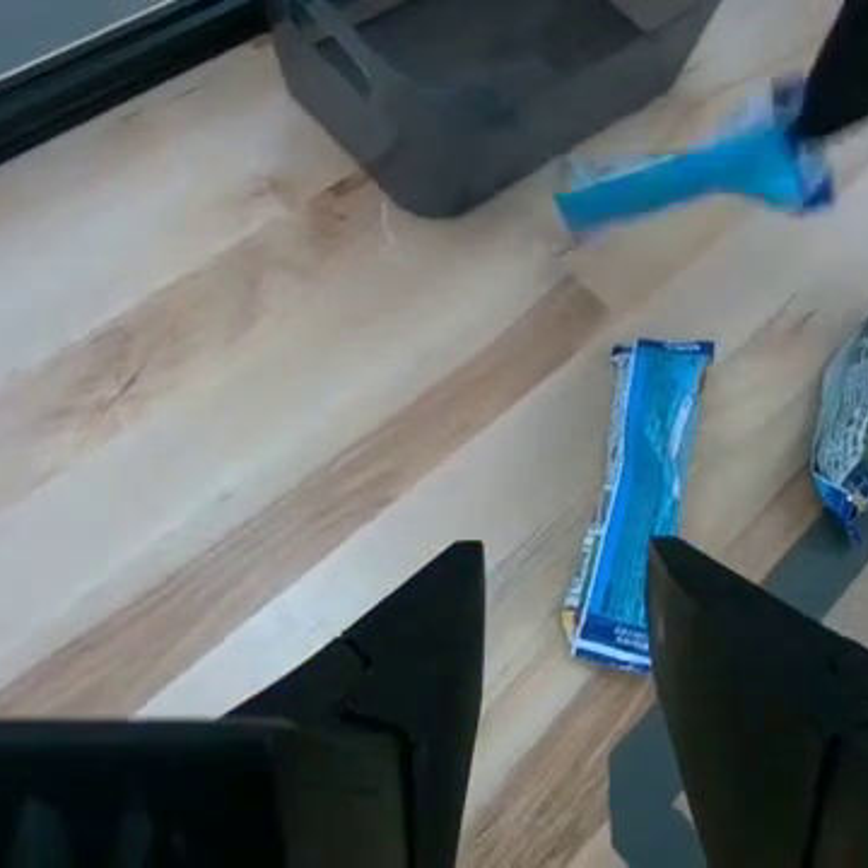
the blue-wrapped bar near (702,172) depth along approach from fingertips (cm) = 17.1
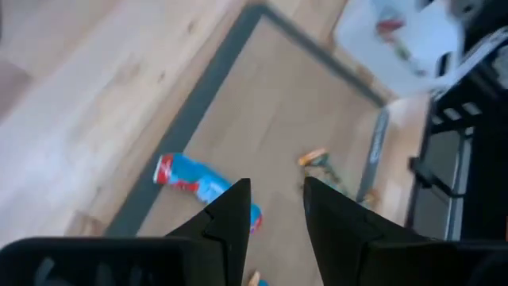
the blue bar near (198,179) depth along approach from fingertips (cm) = 13.8
